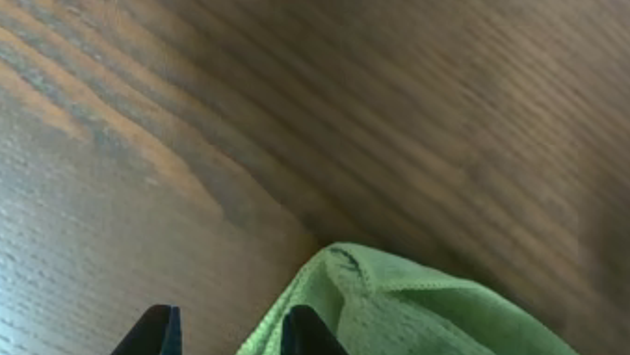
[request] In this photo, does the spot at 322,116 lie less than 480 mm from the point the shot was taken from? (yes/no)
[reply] Yes
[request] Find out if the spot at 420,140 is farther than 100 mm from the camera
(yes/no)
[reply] Yes
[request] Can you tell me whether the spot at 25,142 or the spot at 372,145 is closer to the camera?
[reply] The spot at 25,142 is closer to the camera.
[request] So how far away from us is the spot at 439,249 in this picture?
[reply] Somewhere near 283 mm.
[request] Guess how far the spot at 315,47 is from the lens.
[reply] Somewhere near 251 mm.
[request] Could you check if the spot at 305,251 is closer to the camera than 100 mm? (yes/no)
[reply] No
